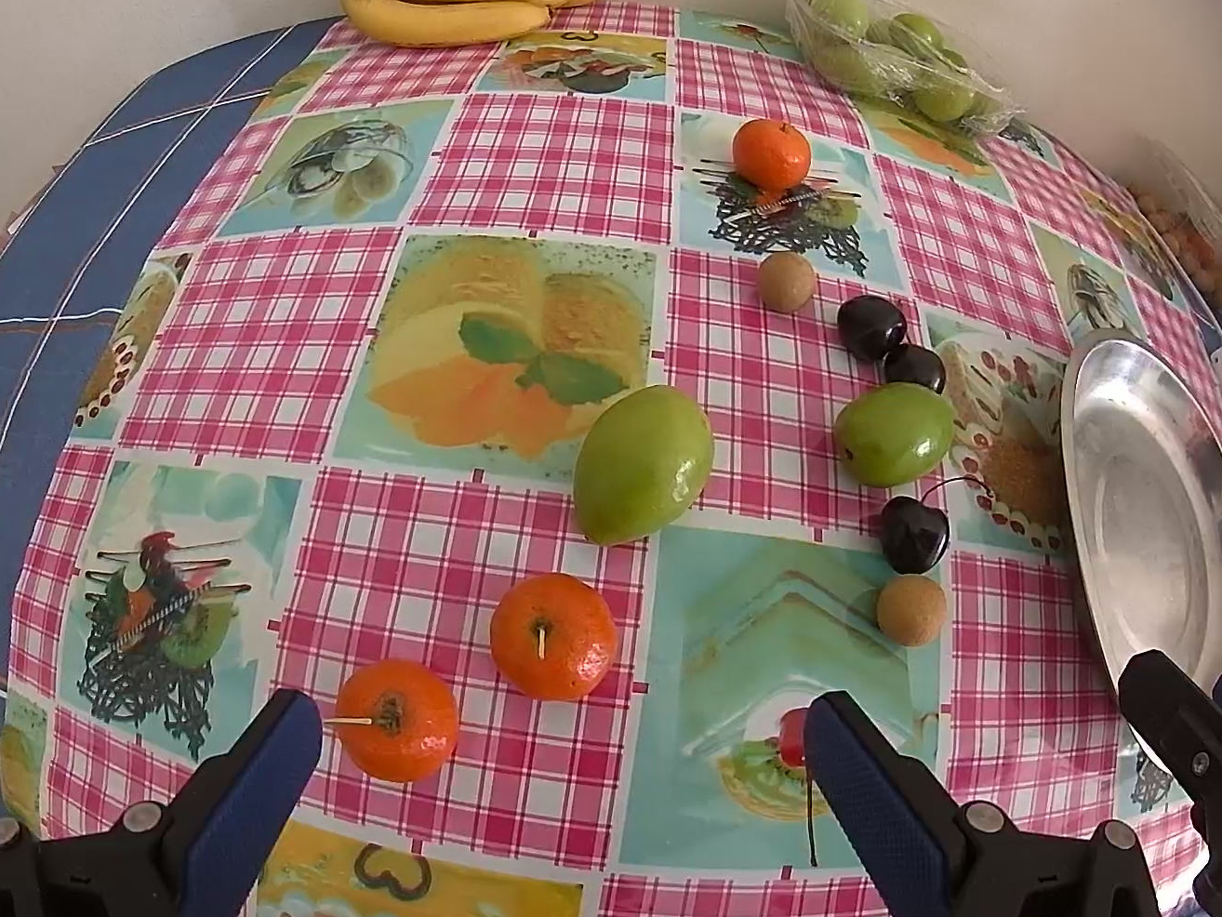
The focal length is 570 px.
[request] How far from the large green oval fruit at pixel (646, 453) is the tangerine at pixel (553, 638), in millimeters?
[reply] 60 mm.
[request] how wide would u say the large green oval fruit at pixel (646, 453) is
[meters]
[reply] 0.048 m.
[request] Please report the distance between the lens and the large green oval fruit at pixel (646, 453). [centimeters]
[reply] 16.6 cm.
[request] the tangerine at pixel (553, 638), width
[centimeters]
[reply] 3.6 cm.
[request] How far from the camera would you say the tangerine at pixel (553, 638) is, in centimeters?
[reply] 15.5 cm.
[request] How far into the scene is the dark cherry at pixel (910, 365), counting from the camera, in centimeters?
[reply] 19.3 cm.
